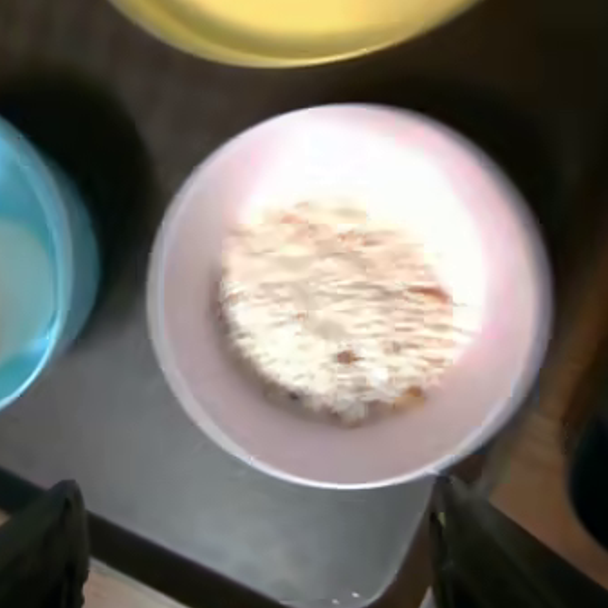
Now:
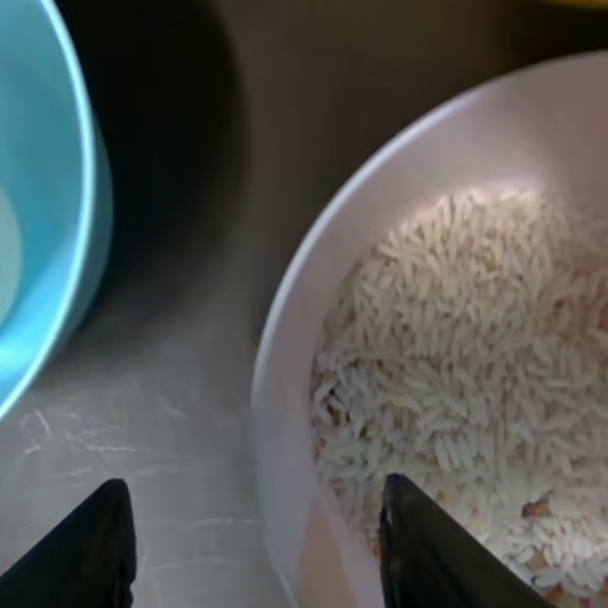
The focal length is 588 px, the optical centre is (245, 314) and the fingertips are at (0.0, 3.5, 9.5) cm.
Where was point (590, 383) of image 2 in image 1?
[359, 278]
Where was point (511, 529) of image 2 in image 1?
[333, 370]
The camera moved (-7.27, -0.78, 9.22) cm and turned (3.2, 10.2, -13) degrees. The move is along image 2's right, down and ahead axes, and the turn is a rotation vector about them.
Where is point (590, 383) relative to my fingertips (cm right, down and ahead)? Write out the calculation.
Same point in image 1: (359, 278)
Lens distortion: small
Without the rotation = (359, 278) rotated by (-3.2, -10.2, 13) degrees = (255, 325)
Parallax in x = 255 - 590 = -335 px
Pixels from centre = 255 - 245 = 10 px
Depth = (focal length * move right - pixels from centre * move ahead) / parallax = (588 * (-7.27) - 10 * 9.22) / (-335) = (-4274.76 - 92.2) / (-335) = -4366.96 / (-335) = 13.0 cm
Right of the camera = (x - centre x) * depth / focal length = (590 - 245) * 13.0 / 588 = 7.6 cm
Down from the camera = (y - centre y) * depth / focal length = (383 - 314) * 13.0 / 588 = 1.5 cm
Offset = (right, down, depth) - fingertips = (7.6, 1.5, 13.0) - (0.0, 3.5, 9.5) = (7.6, -2.0, 3.5) cm
Is that point where the fingertips would close? no
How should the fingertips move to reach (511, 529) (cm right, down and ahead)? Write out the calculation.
Same point in image 1: (333, 370)
Lens distortion: small
Without the rotation = (333, 370) rotated by (-3.2, -10.2, 13) degrees = (210, 409)
Parallax in x = 210 - 511 = -301 px
Pixels from centre = 210 - 245 = -35 px
Depth = (focal length * move right - pixels from centre * move ahead) / parallax = (588 * (-7.27) - (-35) * 9.22) / (-301) = (-4274.76 - (-322.7)) / (-301) = -3952.06 / (-301) = 13.1 cm
Right of the camera = (x - centre x) * depth / focal length = (511 - 245) * 13.1 / 588 = 5.9 cm
Down from the camera = (y - centre y) * depth / focal length = (529 - 314) * 13.1 / 588 = 4.8 cm
Offset = (right, down, depth) - fingertips = (5.9, 4.8, 13.1) - (0.0, 3.5, 9.5) = (5.9, 1.3, 3.6) cm
Is that point where the fingertips would close? no
